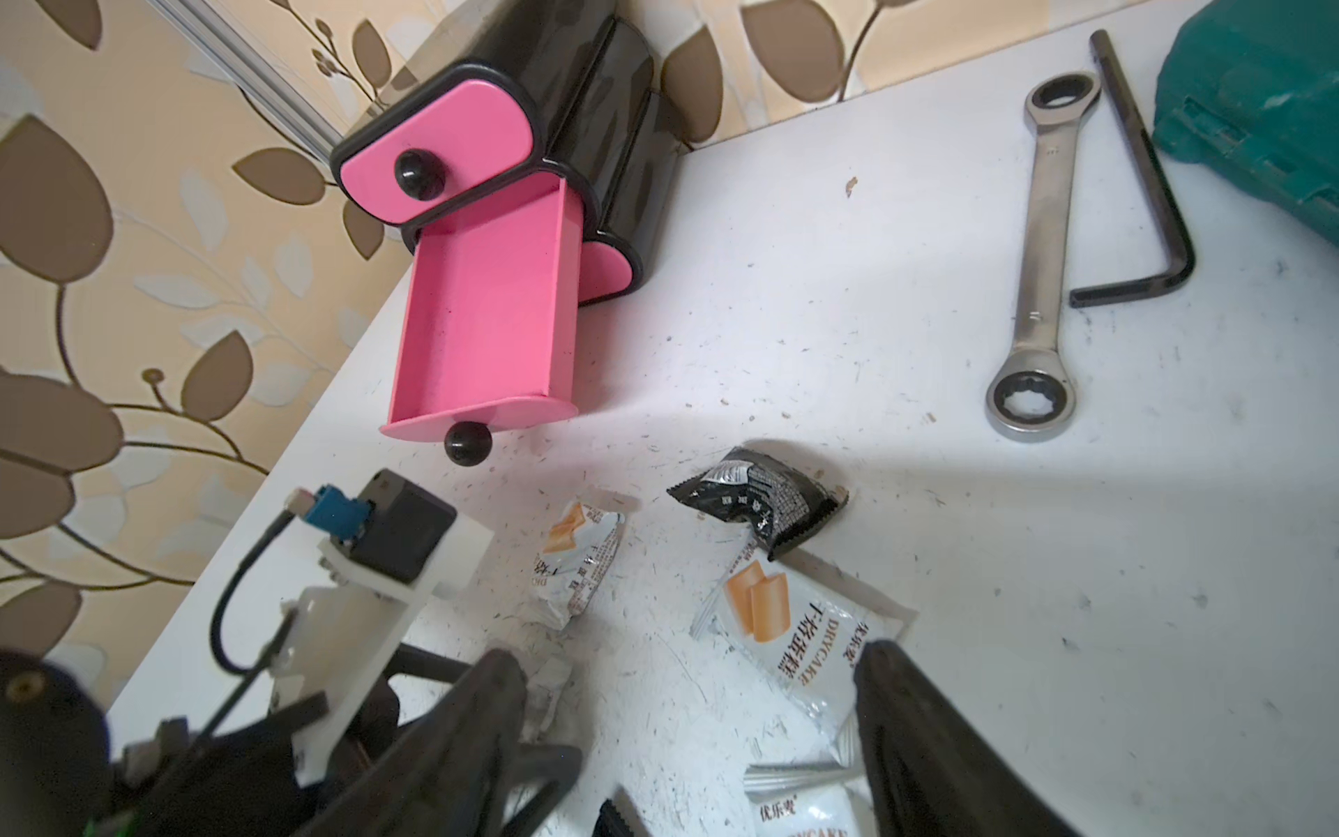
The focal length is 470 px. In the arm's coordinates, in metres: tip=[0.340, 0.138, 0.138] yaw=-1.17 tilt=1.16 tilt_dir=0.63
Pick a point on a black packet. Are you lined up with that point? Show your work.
Black packet: pixel (750, 486)
Going straight down, the gripper lands at: (828, 731)
Error right in the image: about -0.016 m
Error up in the image: about 0.094 m
Image right, in the arm's axes = (cos(yaw), sin(yaw)) = (cos(-1.17), sin(-1.17)) = (0.390, -0.921)
Image up, in the arm's axes = (-sin(yaw), cos(yaw)) = (0.921, 0.390)
Move = error right * image right + error up * image up = -0.016 * (0.390, -0.921) + 0.094 * (0.921, 0.390) = (0.080, 0.051) m
Target = tip + move = (0.340, 0.138) + (0.080, 0.051) = (0.420, 0.189) m
Distance to move = sqrt(0.080^2 + 0.051^2) = 0.095 m
Lined up (within 0.02 m)? 0.095 >= 0.02, so no
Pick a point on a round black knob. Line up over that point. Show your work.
Round black knob: pixel (420, 172)
Going straight down, the gripper lands at: (828, 731)
Error right in the image: about -0.190 m
Error up in the image: about 0.295 m
Image right, in the arm's axes = (cos(yaw), sin(yaw)) = (cos(-1.17), sin(-1.17)) = (0.390, -0.921)
Image up, in the arm's axes = (-sin(yaw), cos(yaw)) = (0.921, 0.390)
Move = error right * image right + error up * image up = -0.190 * (0.390, -0.921) + 0.295 * (0.921, 0.390) = (0.198, 0.290) m
Target = tip + move = (0.340, 0.138) + (0.198, 0.290) = (0.538, 0.428) m
Distance to move = sqrt(0.198^2 + 0.290^2) = 0.351 m
Lined up to begin with (within 0.02 m)? 0.351 >= 0.02, so no
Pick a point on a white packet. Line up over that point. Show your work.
White packet: pixel (579, 547)
Going straight down, the gripper lands at: (828, 731)
Error right in the image: about -0.126 m
Error up in the image: about 0.086 m
Image right, in the arm's axes = (cos(yaw), sin(yaw)) = (cos(-1.17), sin(-1.17)) = (0.390, -0.921)
Image up, in the arm's axes = (-sin(yaw), cos(yaw)) = (0.921, 0.390)
Move = error right * image right + error up * image up = -0.126 * (0.390, -0.921) + 0.086 * (0.921, 0.390) = (0.030, 0.150) m
Target = tip + move = (0.340, 0.138) + (0.030, 0.150) = (0.370, 0.288) m
Distance to move = sqrt(0.030^2 + 0.150^2) = 0.153 m
Lined up to begin with (within 0.02 m)? 0.153 >= 0.02, so no
